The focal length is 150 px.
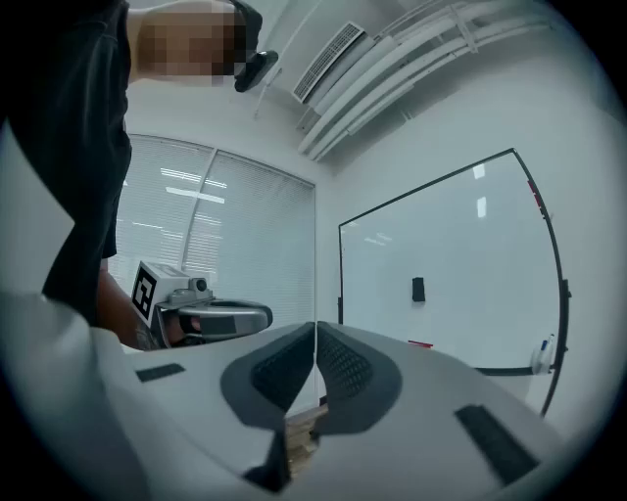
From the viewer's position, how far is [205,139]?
1.062 m

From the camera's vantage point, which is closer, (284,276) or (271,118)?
(284,276)

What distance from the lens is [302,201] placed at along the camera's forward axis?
153.1cm

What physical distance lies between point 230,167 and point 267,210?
55.4 cm

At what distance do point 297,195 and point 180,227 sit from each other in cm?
111.0

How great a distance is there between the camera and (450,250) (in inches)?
21.52

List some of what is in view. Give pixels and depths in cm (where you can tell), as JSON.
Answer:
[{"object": "whiteboard", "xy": [470, 226]}, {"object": "eraser", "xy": [418, 289], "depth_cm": 61.2}]

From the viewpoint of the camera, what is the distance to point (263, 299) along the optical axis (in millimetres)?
1131

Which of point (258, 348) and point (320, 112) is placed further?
point (320, 112)

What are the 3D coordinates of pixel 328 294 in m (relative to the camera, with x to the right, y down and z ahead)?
(0.142, 0.454, 1.468)

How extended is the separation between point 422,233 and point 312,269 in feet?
3.290

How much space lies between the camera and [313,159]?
1726 mm

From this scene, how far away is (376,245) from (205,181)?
4.726 ft

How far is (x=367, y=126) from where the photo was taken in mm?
1464

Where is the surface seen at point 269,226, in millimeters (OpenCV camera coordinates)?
(-400, -206, 1284)

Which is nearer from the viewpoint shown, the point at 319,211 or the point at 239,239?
the point at 239,239

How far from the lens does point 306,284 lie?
1.369 meters

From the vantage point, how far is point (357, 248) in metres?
1.041
